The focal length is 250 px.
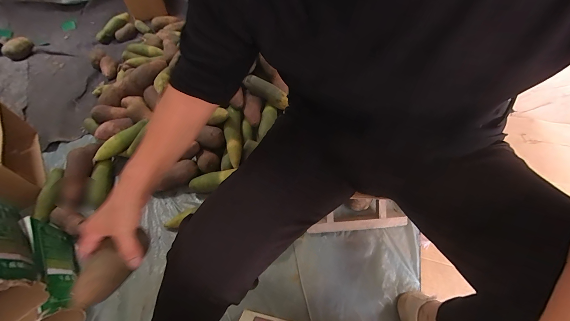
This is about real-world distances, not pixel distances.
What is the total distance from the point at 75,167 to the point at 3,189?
171 millimetres

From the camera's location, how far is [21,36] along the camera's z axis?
145.2 centimetres

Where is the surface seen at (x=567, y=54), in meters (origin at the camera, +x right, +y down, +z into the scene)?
(0.196, -0.074, 0.171)

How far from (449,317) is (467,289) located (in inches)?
9.01

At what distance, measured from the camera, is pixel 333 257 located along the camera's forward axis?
0.642 metres

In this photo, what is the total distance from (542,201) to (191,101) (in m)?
0.528

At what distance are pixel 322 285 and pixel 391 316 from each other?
0.159m

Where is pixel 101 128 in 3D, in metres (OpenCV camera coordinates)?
(-0.612, -0.107, 0.824)

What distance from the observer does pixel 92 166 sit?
80.9cm

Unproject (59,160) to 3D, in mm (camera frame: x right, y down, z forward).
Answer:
(-816, -1, 895)

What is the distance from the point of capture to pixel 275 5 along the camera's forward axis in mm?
218

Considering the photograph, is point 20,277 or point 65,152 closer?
point 20,277

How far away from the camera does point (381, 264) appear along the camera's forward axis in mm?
614

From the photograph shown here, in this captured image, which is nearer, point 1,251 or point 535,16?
point 535,16

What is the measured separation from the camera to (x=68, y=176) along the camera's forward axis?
2.540 ft

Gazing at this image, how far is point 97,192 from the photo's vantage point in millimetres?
773

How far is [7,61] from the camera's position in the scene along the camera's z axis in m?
1.342

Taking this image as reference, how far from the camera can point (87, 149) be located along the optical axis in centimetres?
81.2

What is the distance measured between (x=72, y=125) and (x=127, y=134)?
38.8 cm

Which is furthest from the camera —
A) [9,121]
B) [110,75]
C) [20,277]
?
[110,75]

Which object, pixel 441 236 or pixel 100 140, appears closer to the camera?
pixel 441 236

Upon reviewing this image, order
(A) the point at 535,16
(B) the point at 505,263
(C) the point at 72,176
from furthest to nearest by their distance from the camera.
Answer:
(C) the point at 72,176 > (B) the point at 505,263 > (A) the point at 535,16

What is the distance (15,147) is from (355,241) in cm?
124.0
